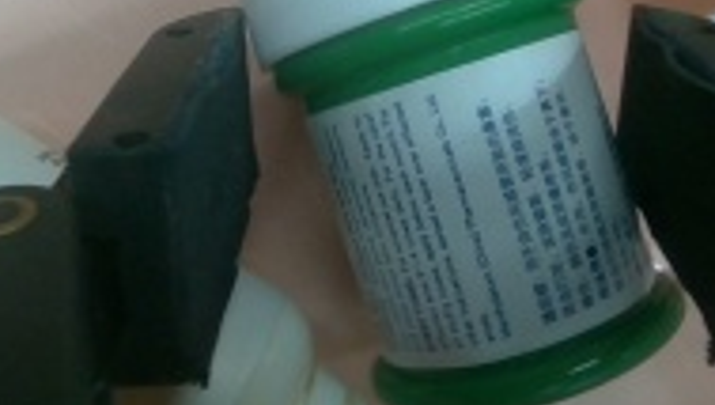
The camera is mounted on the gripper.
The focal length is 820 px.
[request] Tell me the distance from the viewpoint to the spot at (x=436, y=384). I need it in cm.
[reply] 9.7
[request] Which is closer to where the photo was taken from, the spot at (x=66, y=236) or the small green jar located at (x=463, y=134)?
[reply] spot at (x=66, y=236)
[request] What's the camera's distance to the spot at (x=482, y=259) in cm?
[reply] 9.2
